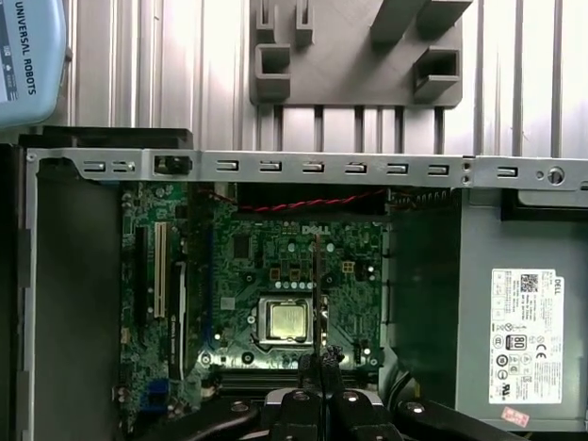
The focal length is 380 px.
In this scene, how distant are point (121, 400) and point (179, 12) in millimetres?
370

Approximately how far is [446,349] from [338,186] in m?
0.121

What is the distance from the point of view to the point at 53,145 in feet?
0.672

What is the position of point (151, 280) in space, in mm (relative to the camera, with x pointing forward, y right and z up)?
(342, -131, -55)

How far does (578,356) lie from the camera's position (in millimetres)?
212

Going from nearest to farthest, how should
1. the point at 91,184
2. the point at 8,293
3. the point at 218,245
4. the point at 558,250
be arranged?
the point at 8,293
the point at 558,250
the point at 91,184
the point at 218,245

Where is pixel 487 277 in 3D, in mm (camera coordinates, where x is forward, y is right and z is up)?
(211, 110, -33)

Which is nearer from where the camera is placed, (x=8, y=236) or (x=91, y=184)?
(x=8, y=236)

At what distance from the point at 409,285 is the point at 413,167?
134 millimetres

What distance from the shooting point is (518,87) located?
1.205 feet

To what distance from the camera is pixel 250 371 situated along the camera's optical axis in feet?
1.150

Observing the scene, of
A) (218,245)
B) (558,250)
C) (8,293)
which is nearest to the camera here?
(8,293)

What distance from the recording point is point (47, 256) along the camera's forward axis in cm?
22.1

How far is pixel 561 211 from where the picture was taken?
200 millimetres

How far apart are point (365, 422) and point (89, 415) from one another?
27.5cm

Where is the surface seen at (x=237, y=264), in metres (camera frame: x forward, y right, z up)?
(0.351, -0.052, -0.041)

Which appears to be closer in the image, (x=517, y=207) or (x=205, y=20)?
(x=517, y=207)

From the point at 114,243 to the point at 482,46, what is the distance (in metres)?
0.401

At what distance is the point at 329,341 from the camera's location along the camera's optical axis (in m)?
0.352

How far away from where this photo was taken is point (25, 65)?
0.319 meters

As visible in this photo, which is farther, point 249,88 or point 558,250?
point 249,88

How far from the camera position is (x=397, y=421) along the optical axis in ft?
0.348

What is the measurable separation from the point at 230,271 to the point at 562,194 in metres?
0.262
